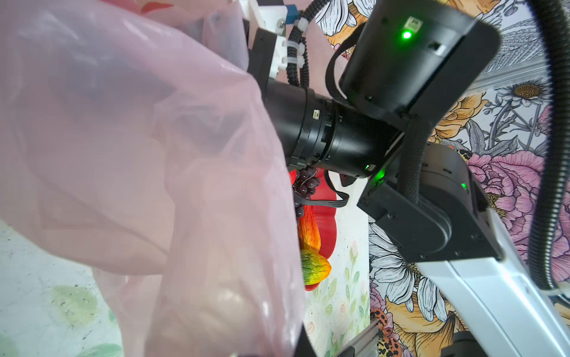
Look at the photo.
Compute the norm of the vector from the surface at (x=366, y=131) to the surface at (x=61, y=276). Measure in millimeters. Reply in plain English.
288 millimeters
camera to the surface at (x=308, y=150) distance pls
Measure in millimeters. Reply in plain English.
Somewhere near 149 millimeters.
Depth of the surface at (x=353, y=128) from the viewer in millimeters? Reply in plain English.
Around 145 millimeters.
